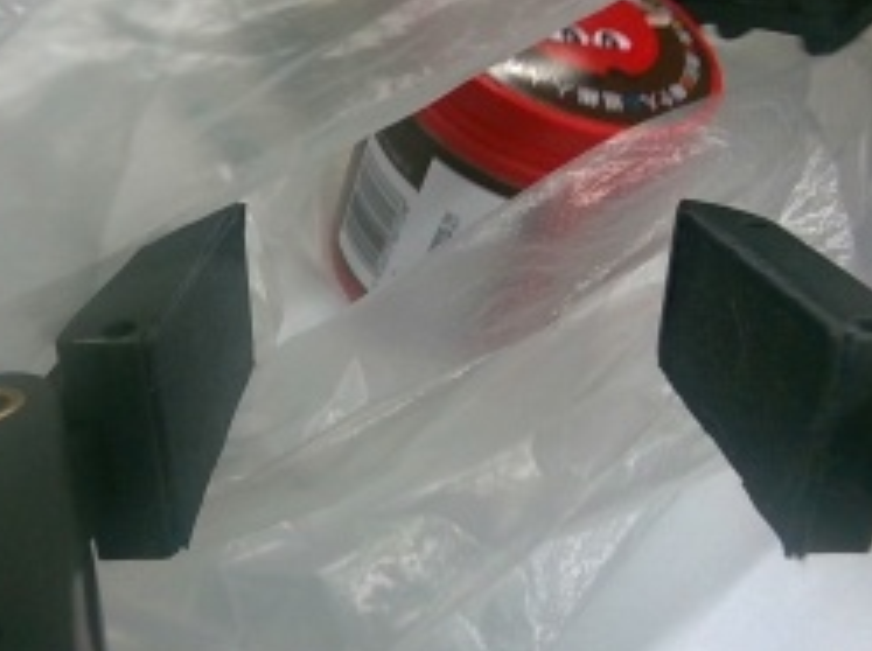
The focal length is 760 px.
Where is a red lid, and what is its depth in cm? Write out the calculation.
Location: (579, 78)
Edges: (543, 40), (594, 144)
Apparent size = sqrt((594 - 543)^2 + (144 - 40)^2) = 116 px
True size: about 2.1 cm
Distance = focal length * true size / apparent size = 760 * 2.1 / 116 = 13.8 cm
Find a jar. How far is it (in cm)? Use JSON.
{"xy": [492, 159], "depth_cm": 13.8}
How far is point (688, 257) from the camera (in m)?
0.103
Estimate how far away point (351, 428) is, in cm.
15.8
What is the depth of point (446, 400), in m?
0.167
